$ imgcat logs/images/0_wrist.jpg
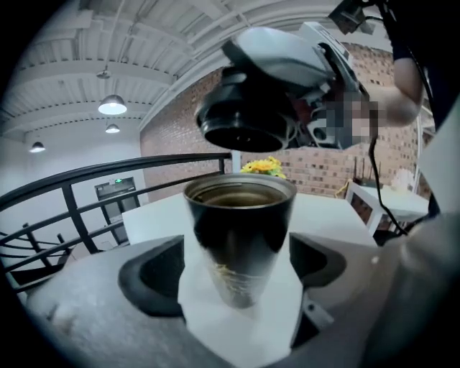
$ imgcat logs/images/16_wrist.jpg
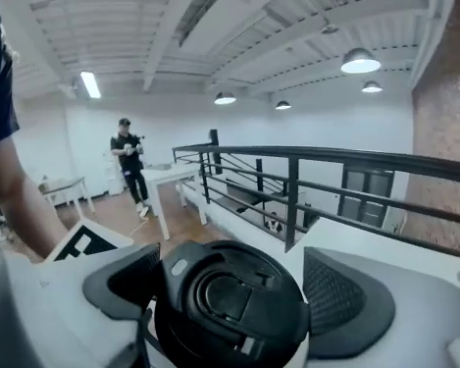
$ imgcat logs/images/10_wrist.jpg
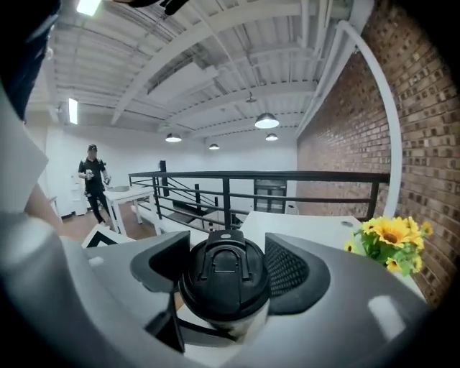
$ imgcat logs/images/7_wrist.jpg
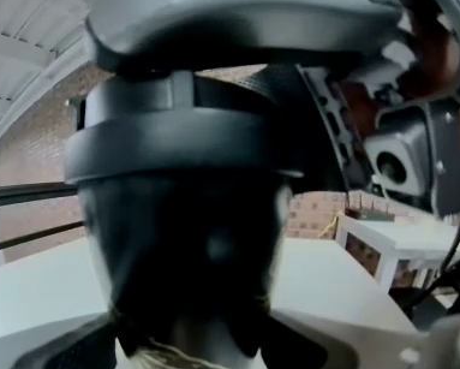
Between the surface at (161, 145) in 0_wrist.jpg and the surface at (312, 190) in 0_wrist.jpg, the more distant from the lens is the surface at (161, 145) in 0_wrist.jpg.
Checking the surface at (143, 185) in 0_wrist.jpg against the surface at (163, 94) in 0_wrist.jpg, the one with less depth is the surface at (163, 94) in 0_wrist.jpg.
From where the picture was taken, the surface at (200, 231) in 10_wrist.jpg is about 1.39 meters away.
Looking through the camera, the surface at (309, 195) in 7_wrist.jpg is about 1.13 meters away.
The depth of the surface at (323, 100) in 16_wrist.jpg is 4.04 meters.
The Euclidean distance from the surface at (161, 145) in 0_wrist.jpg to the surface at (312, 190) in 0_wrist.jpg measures 3.27 meters.
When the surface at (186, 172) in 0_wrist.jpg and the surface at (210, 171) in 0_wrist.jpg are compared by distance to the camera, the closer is the surface at (210, 171) in 0_wrist.jpg.
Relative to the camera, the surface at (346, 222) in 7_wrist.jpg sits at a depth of 1.02 meters.
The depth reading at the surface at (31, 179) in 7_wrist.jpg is 1.61 meters.
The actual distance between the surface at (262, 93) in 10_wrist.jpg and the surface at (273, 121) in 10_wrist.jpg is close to 0.82 meters.
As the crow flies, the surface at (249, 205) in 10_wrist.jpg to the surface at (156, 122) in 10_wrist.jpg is 5.53 meters.
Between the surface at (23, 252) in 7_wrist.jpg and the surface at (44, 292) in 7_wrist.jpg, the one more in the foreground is the surface at (44, 292) in 7_wrist.jpg.
